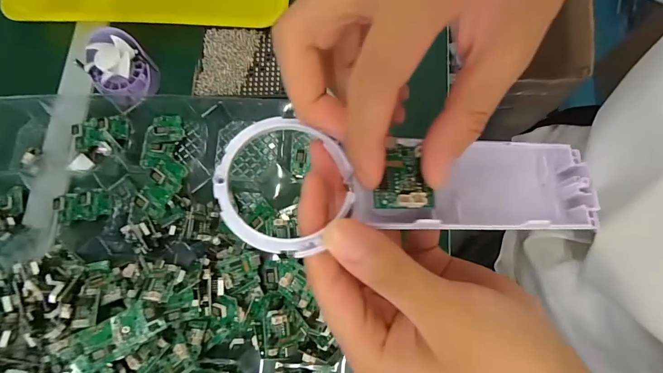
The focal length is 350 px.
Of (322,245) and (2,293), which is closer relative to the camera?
(322,245)

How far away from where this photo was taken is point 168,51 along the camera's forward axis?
402mm

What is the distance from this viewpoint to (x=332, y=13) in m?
0.13

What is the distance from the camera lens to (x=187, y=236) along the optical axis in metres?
0.32

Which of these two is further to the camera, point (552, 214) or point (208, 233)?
point (208, 233)

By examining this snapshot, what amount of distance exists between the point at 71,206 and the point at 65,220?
0.01m

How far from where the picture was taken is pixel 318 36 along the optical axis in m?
0.13

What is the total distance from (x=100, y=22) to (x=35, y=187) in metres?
0.19

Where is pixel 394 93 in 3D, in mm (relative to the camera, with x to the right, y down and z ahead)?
(23, -33, 126)

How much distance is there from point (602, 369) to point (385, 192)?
37.5cm

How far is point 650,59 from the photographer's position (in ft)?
0.86

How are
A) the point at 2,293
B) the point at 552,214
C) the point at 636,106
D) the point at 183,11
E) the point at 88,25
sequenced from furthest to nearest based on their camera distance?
1. the point at 183,11
2. the point at 88,25
3. the point at 2,293
4. the point at 636,106
5. the point at 552,214

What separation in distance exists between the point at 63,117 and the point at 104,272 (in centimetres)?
17.6

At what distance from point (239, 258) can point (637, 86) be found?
34.5cm

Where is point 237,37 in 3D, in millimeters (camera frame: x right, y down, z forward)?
(-102, -161, 381)

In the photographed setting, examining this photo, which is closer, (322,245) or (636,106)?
(322,245)

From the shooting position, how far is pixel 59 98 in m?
0.36

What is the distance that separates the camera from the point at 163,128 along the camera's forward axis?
14.32 inches

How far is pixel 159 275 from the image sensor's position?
0.943ft

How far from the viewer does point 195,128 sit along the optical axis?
0.38m

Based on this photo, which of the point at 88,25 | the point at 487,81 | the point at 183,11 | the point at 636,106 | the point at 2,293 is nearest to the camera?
the point at 487,81

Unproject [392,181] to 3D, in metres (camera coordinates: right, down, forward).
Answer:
(0.027, -0.002, 0.155)

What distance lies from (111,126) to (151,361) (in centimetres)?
24.1
